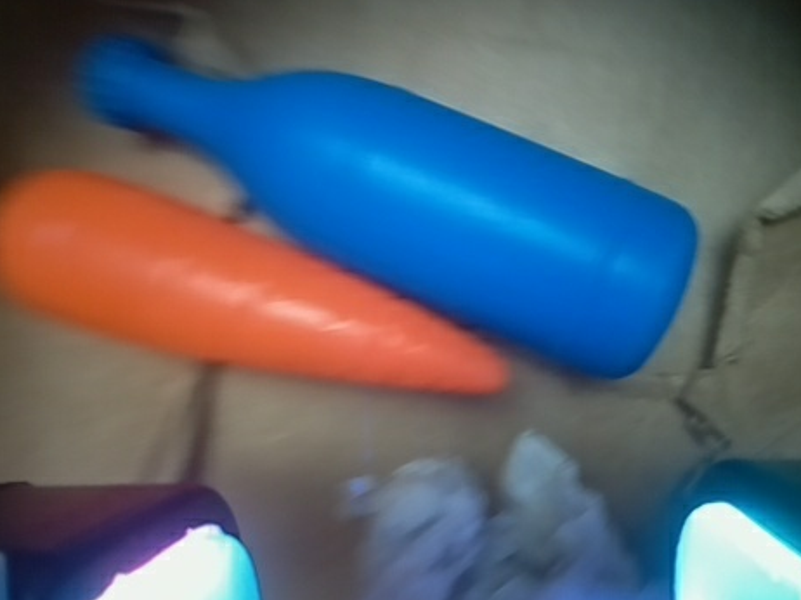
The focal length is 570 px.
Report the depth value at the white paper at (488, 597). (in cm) 8.3 cm
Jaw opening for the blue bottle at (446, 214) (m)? 0.031 m
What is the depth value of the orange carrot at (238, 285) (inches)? 3.7 in
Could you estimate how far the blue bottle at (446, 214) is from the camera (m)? 0.091 m
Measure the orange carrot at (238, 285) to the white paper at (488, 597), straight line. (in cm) 6.3 cm
